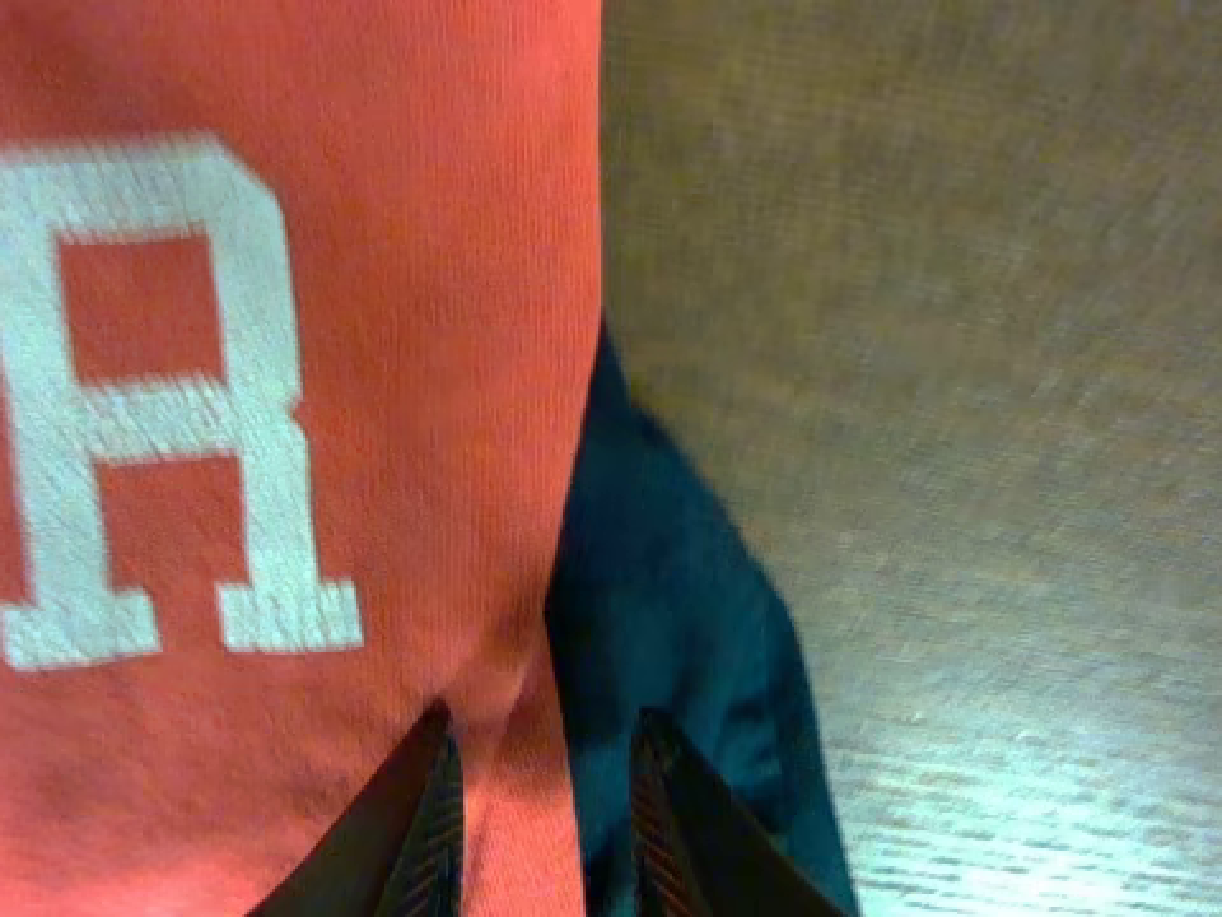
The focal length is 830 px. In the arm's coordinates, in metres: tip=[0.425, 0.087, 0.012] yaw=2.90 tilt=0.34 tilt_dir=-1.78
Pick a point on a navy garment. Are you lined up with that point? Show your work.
Navy garment: at (665, 612)
Where the gripper would land: (544, 738)
Gap right in the image ≈ 0.015 m
Gap up in the image ≈ 0.013 m
Image right, in the arm's axes = (cos(yaw), sin(yaw)) = (cos(2.90), sin(2.90)) = (-0.971, 0.239)
Image up, in the arm's axes = (-sin(yaw), cos(yaw)) = (-0.239, -0.971)
Move = gap right × image right + gap up × image up = 0.015 × (-0.971, 0.239) + 0.013 × (-0.239, -0.971) = (-0.018, -0.009) m
Target = tip + move = (0.425, 0.087) + (-0.018, -0.009) = (0.407, 0.078) m
Distance to move = √((-0.018)² + (-0.009)²) = 0.02012 m
Lined up (within 0.02 m)? 0.02012 ≥ 0.02, so no
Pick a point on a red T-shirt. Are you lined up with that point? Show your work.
Red T-shirt: at (169, 245)
Where the gripper would land: (544, 738)
Gap right in the image ≈ -0.036 m
Gap up in the image ≈ 0.056 m
Image right, in the arm's axes = (cos(yaw), sin(yaw)) = (cos(2.90), sin(2.90)) = (-0.971, 0.239)
Image up, in the arm's axes = (-sin(yaw), cos(yaw)) = (-0.239, -0.971)
Move = gap right × image right + gap up × image up = -0.036 × (-0.971, 0.239) + 0.056 × (-0.239, -0.971) = (0.022, -0.063) m
Target = tip + move = (0.425, 0.087) + (0.022, -0.063) = (0.447, 0.024) m
Distance to move = √(0.022² + (-0.063)²) = 0.067 m
Lined up (within 0.02 m)? 0.067 ≥ 0.02, so no
